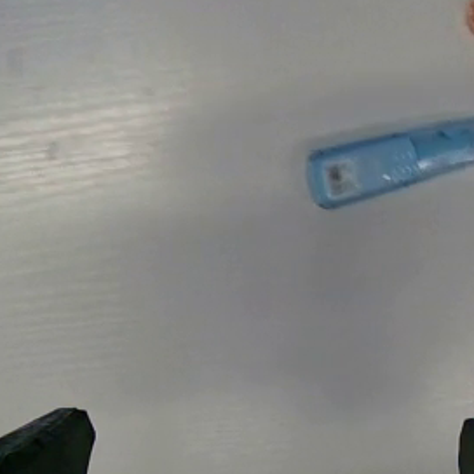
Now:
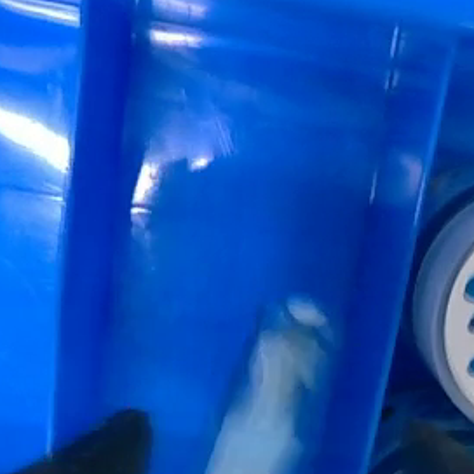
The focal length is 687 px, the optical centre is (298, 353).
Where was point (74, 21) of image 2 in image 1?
out of view
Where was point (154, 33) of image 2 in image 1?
out of view
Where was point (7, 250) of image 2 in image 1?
out of view
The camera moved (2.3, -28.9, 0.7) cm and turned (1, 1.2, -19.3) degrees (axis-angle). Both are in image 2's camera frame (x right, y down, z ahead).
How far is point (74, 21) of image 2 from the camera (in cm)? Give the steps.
In image 1: out of view, so can't triangulate
Depth by eye: about 19.7 cm
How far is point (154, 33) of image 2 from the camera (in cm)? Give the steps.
In image 1: out of view, so can't triangulate
Depth by eye: about 20.0 cm
